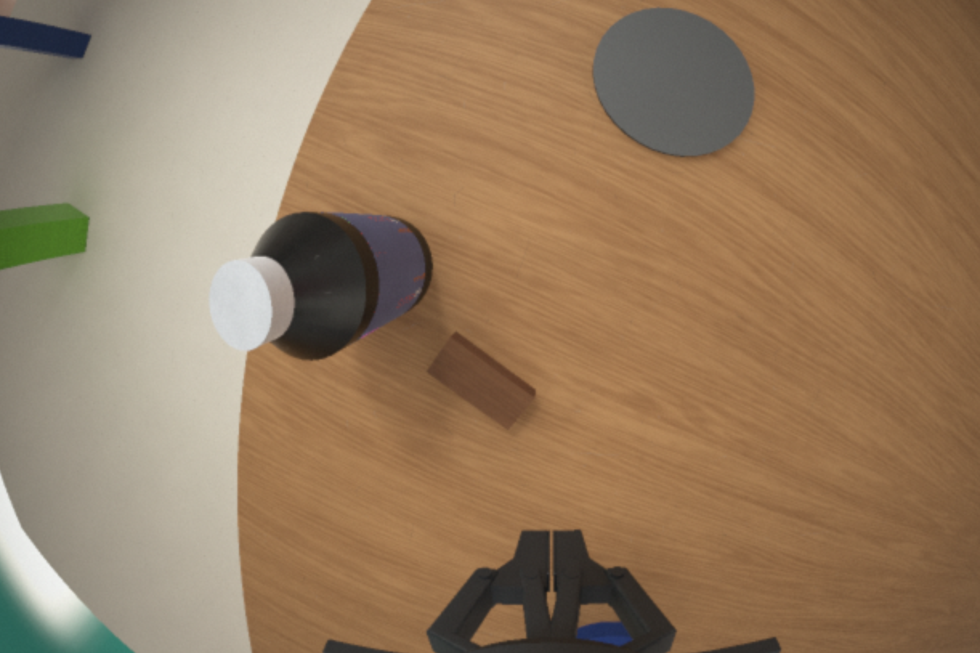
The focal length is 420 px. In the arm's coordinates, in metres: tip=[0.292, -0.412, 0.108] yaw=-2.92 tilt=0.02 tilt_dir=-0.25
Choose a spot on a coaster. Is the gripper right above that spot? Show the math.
Coaster: at (672, 82)
Going straight down, the gripper lands at: (554, 417)
Offset right in the image ≈ 0.069 m
Offset up in the image ≈ 0.201 m
Image right, in the arm's axes = (cos(yaw), sin(yaw)) = (cos(-2.92), sin(-2.92)) = (-0.976, -0.220)
Image up, in the arm's axes = (-sin(yaw), cos(yaw)) = (0.220, -0.976)
Move = offset right · image right + offset up · image up = 0.069 · (-0.976, -0.220) + 0.201 · (0.220, -0.976) = (-0.023, -0.211) m
Goal = tip + move = (0.292, -0.412) + (-0.023, -0.211) = (0.269, -0.623) m
Distance to move = √((-0.023)² + (-0.211)²) = 0.212 m
Lined up (within 0.02 m)? 0.212 ≥ 0.02, so no
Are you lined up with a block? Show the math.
Block: at (481, 381)
Going straight down, the gripper lands at: (554, 417)
Offset right in the image ≈ -0.041 m
Offset up in the image ≈ 0.029 m
Image right, in the arm's axes = (cos(yaw), sin(yaw)) = (cos(-2.92), sin(-2.92)) = (-0.976, -0.220)
Image up, in the arm's axes = (-sin(yaw), cos(yaw)) = (0.220, -0.976)
Move = offset right · image right + offset up · image up = -0.041 · (-0.976, -0.220) + 0.029 · (0.220, -0.976) = (0.046, -0.019) m
Goal = tip + move = (0.292, -0.412) + (0.046, -0.019) = (0.338, -0.431) m
Distance to move = √(0.046² + (-0.019)²) = 0.050 m
Lined up (within 0.02 m)? 0.050 ≥ 0.02, so no
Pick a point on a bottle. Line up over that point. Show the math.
Bottle: at (321, 283)
Going straight down, the gripper lands at: (554, 417)
Offset right in the image ≈ -0.080 m
Offset up in the image ≈ 0.098 m
Image right, in the arm's axes = (cos(yaw), sin(yaw)) = (cos(-2.92), sin(-2.92)) = (-0.976, -0.220)
Image up, in the arm's axes = (-sin(yaw), cos(yaw)) = (0.220, -0.976)
Move = offset right · image right + offset up · image up = -0.080 · (-0.976, -0.220) + 0.098 · (0.220, -0.976) = (0.100, -0.078) m
Goal = tip + move = (0.292, -0.412) + (0.100, -0.078) = (0.392, -0.490) m
Distance to move = √(0.100² + (-0.078)²) = 0.127 m
Lined up to begin with (within 0.02 m)? 0.127 ≥ 0.02, so no
